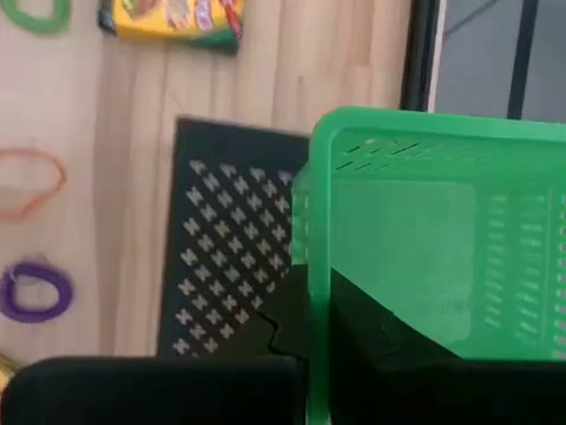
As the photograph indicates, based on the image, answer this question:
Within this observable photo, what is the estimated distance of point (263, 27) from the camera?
0.34 meters

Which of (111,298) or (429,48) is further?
(429,48)

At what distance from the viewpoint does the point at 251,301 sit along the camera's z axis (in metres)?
0.21

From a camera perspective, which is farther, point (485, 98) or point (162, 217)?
point (485, 98)

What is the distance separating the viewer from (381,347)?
6.1 cm

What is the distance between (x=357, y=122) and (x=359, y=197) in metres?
0.10

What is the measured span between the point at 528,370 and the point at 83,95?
33.8 centimetres

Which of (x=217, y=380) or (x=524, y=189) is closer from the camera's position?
(x=217, y=380)

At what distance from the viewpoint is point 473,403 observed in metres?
0.04

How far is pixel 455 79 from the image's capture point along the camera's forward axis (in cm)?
135.9

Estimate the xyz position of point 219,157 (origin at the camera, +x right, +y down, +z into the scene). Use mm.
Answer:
(-33, -29, 200)

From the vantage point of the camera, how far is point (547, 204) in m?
0.18

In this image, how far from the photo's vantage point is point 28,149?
0.29 metres

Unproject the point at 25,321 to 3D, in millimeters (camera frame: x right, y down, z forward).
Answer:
(-202, 86, 295)

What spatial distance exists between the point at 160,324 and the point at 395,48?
333 mm

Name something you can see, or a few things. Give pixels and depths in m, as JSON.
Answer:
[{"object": "green perforated plastic basket", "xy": [486, 247], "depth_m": 0.196}]

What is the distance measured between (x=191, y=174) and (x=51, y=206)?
0.17 metres

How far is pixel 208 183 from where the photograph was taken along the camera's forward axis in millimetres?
199
